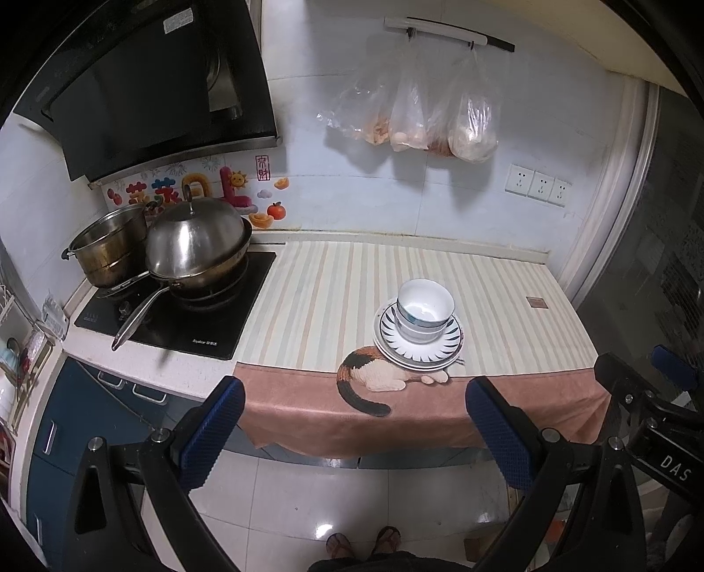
The stove at pixel (176, 326) or the spot at (491, 287), farther from camera?

spot at (491, 287)

Range to the lidded wok at pixel (198, 251), in cm? Just the number.

51.4

Can you tell how far the spot at (351, 373) is from the camera, in cm? Just the number.

52.4

How far into the scene is the spot at (270, 331), counting from the camera, in cm? Just the number.

59.5

